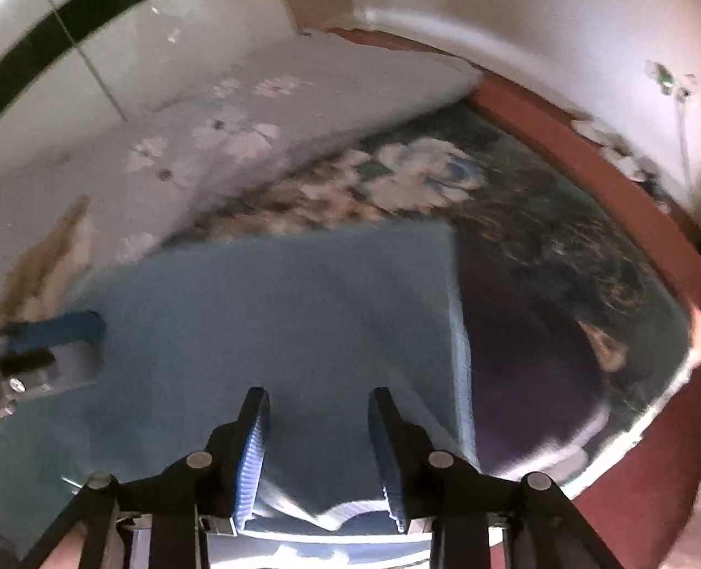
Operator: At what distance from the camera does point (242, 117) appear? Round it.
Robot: Along the camera's viewing axis, point (242, 117) is 0.75 m out.
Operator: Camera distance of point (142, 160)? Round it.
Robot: Looking through the camera, point (142, 160) is about 0.79 m away.
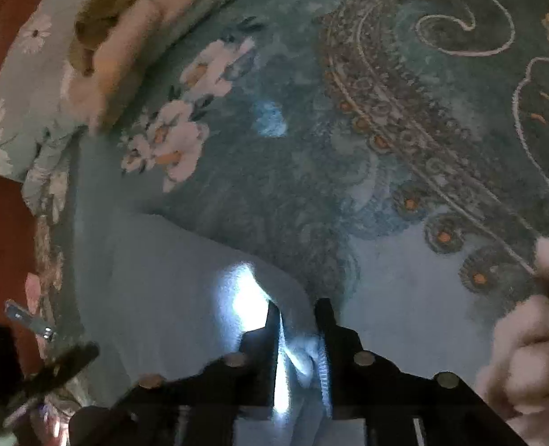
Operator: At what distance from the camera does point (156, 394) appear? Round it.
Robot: Along the camera's viewing axis, point (156, 394) is 0.06 m out.
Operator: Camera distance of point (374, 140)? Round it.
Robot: Looking through the camera, point (374, 140) is about 0.14 m away.
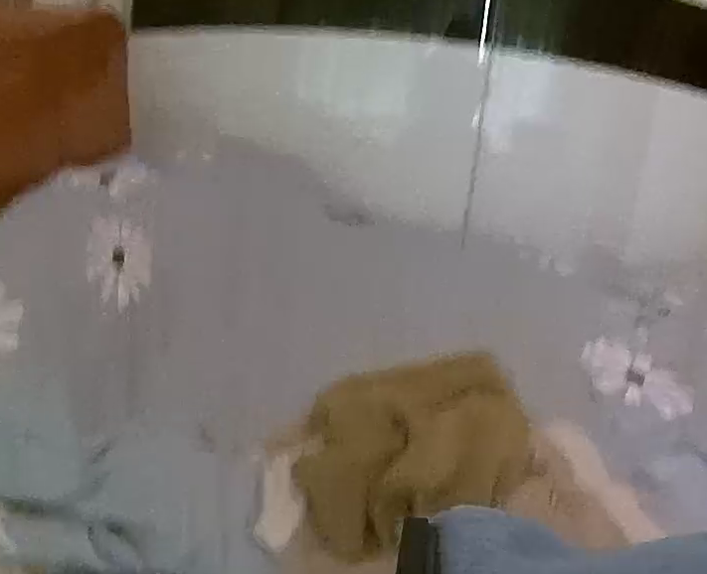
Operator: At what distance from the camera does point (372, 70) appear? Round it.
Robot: Along the camera's viewing axis, point (372, 70) is 1.33 m out.
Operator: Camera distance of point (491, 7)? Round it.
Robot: Looking through the camera, point (491, 7) is about 1.25 m away.
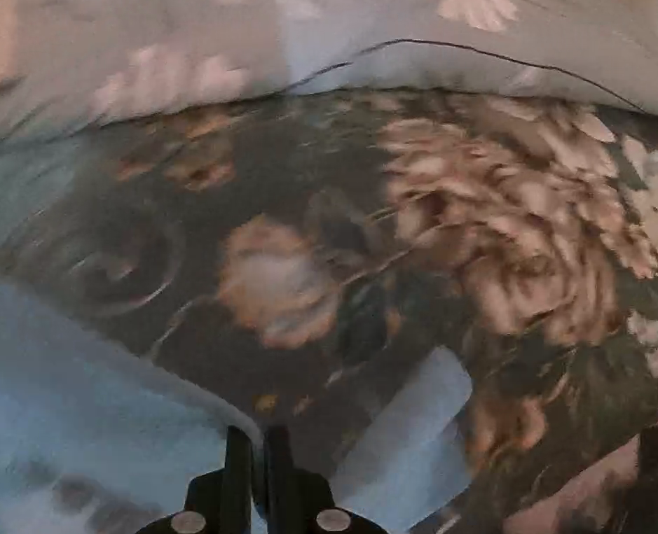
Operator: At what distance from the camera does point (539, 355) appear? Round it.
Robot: Along the camera's viewing axis, point (539, 355) is 0.27 m out.
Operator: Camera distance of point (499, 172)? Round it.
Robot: Looking through the camera, point (499, 172) is about 0.33 m away.
